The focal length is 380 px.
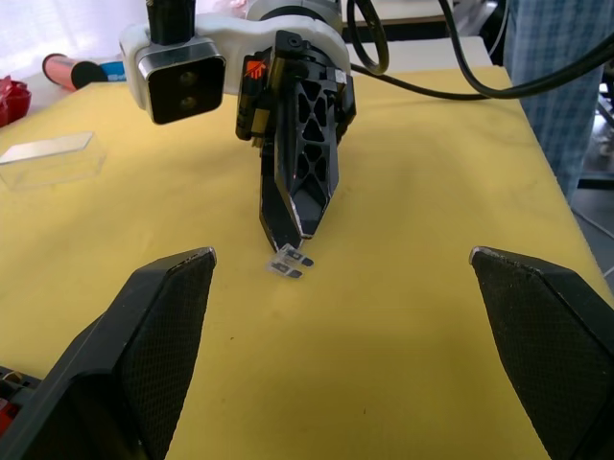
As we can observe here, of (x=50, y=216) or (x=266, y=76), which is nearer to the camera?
(x=266, y=76)

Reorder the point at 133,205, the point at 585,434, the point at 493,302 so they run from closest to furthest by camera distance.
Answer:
the point at 585,434, the point at 493,302, the point at 133,205

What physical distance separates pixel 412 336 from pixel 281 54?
0.137m

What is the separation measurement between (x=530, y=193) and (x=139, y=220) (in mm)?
235

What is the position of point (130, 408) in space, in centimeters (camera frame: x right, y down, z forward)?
(-2.8, 2.9, 6.0)

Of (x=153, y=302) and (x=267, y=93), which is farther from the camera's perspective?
(x=267, y=93)

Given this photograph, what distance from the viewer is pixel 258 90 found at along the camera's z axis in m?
0.192

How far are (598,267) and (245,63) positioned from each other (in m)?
0.193

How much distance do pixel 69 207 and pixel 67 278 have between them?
8.3cm

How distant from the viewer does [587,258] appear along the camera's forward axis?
6.84 inches

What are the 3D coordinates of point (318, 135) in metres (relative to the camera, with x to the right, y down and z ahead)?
(0.004, -0.044, 0.185)

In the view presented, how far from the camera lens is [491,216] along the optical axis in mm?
206

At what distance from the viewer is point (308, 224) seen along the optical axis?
17.2cm

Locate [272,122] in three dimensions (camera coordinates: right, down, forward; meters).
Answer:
(-0.020, -0.055, 0.203)

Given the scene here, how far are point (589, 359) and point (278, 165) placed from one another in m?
0.141

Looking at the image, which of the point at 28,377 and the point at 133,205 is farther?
the point at 133,205

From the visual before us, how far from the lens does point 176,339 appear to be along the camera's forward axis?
0.075 m

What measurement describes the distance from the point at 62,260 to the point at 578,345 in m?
0.240

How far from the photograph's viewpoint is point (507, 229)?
0.196 metres

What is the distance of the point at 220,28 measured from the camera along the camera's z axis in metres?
0.201

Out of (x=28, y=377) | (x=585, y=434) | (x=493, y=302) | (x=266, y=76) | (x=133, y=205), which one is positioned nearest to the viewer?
(x=585, y=434)

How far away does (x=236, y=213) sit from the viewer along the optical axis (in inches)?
9.06

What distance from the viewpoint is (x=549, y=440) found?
0.232 feet
